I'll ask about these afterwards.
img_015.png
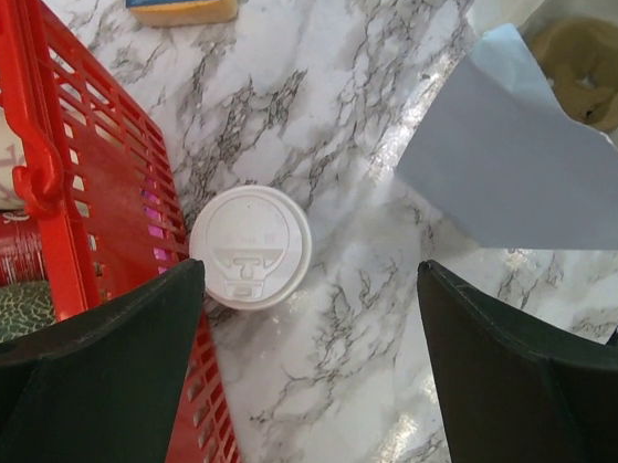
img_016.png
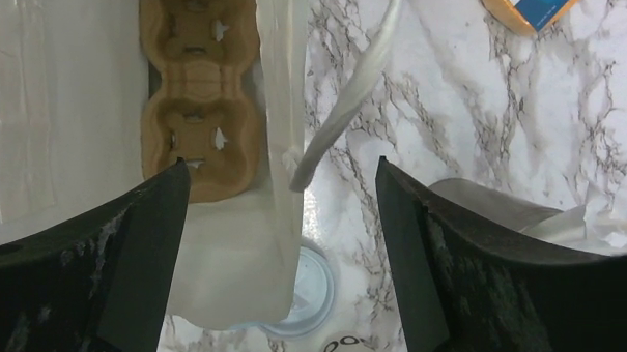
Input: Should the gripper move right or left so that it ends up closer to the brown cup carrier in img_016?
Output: left
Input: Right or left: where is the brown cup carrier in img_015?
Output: right
